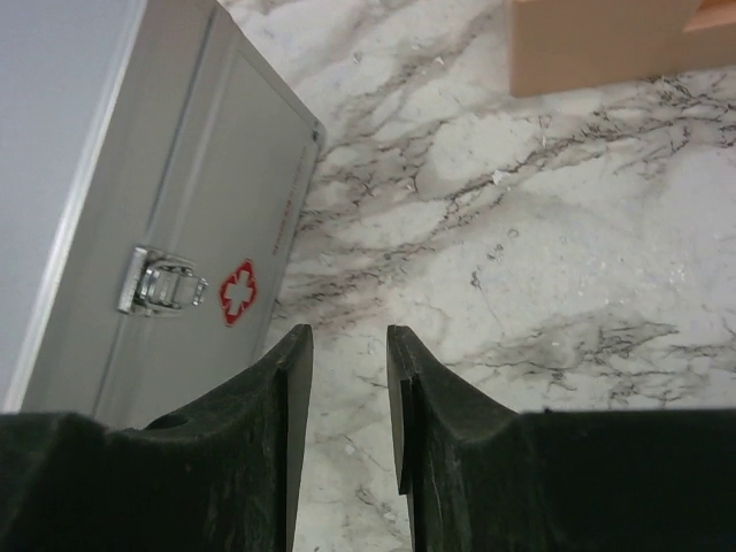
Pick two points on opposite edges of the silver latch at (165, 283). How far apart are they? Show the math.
Real span: about 2.7 cm
Endpoints: (156, 315), (174, 256)
Span in the image = sqrt((174 - 156)^2 + (315 - 256)^2) = 62 px
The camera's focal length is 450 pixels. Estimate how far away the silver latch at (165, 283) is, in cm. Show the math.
Distance = focal length * real span / span in the image = 450 * 2.7 / 62 = 19.6 cm
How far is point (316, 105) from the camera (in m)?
0.320
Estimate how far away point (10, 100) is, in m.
0.176
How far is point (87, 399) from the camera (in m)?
0.182
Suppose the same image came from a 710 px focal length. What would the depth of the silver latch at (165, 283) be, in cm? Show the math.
Distance = focal length * real span / span in the image = 710 * 2.7 / 62 = 30.9 cm
